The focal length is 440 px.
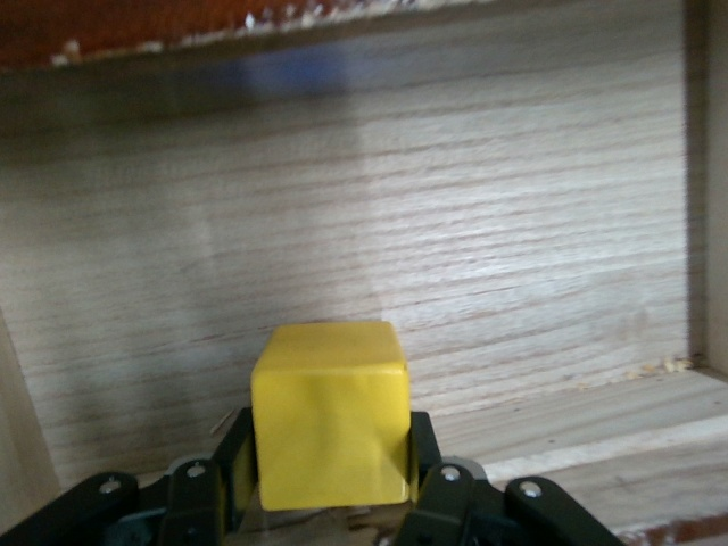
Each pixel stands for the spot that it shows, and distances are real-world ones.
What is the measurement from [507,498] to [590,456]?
8.0 centimetres

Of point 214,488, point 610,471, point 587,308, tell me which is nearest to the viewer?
point 214,488

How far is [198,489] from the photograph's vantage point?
108 mm

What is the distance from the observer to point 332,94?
0.172 meters

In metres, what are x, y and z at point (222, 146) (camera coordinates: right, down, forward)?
(-0.057, -0.050, 0.172)

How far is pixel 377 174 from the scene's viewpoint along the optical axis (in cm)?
17.9

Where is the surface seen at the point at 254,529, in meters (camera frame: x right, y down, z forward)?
(-0.041, 0.093, 0.159)

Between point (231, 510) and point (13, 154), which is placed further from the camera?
point (13, 154)

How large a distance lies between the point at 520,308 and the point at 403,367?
0.258 feet

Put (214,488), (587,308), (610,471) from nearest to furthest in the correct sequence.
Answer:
(214,488) → (610,471) → (587,308)

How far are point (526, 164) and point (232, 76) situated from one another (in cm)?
12.3

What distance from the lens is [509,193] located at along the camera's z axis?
0.185 metres

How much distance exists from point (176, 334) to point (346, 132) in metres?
0.108

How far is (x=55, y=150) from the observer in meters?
0.166

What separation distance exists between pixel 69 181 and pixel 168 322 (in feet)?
0.217

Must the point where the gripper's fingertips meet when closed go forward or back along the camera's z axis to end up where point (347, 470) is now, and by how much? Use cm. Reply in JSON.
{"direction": "back", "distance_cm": 2.1}

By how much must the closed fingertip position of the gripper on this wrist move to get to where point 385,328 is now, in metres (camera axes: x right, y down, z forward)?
(0.018, -0.038, 0.014)

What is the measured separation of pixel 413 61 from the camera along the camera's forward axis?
0.173 meters

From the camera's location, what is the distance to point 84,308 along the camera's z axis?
17.7cm

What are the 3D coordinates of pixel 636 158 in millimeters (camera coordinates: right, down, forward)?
(116, -50, 188)

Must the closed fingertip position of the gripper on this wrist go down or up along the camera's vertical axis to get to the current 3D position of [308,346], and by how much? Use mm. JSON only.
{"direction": "up", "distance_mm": 34}

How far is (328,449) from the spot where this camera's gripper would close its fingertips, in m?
0.022

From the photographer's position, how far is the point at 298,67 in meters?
0.169

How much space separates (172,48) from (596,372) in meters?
0.206

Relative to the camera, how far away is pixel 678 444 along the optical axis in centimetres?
16.5

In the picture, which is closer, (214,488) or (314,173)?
(214,488)
